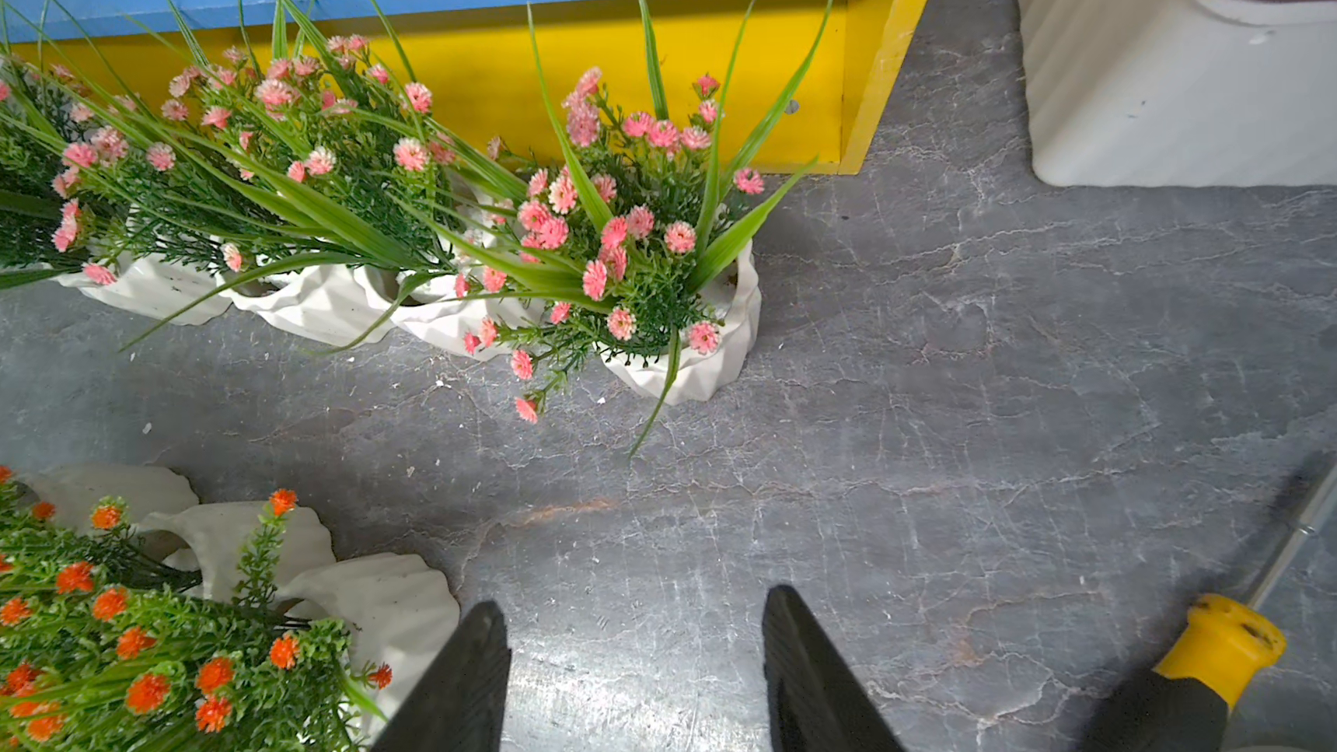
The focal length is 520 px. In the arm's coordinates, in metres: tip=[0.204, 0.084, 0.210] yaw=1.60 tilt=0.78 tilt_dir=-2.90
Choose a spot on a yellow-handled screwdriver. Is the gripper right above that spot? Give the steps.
Yellow-handled screwdriver: pixel (1183, 701)
Going straight down, the gripper lands at: (701, 557)
Gap right in the image ≈ 0.195 m
Gap up in the image ≈ -0.046 m
Image right, in the arm's axes = (cos(yaw), sin(yaw)) = (cos(1.60), sin(1.60)) = (-0.029, 1.000)
Image up, in the arm's axes = (-sin(yaw), cos(yaw)) = (-1.000, -0.029)
Move = gap right × image right + gap up × image up = 0.195 × (-0.029, 1.000) + (-0.046) × (-1.000, -0.029) = (0.040, 0.196) m
Target = tip + move = (0.204, 0.084) + (0.040, 0.196) = (0.244, 0.280) m
Length of the move = √(0.040² + 0.196²) = 0.200 m
Lined up (within 0.02 m)? 0.200 ≥ 0.02, so no
